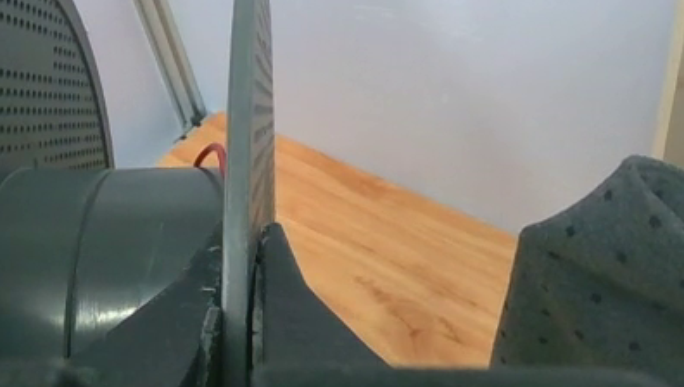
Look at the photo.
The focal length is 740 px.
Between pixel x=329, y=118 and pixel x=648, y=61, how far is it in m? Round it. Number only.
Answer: 0.39
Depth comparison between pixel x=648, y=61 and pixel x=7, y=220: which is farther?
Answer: pixel x=648, y=61
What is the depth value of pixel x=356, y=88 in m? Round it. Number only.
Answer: 0.80
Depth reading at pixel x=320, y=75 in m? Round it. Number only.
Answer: 0.82
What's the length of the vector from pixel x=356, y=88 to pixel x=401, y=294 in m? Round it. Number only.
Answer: 0.22
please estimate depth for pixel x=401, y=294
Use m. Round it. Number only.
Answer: 0.76
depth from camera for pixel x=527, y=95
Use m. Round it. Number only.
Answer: 0.65
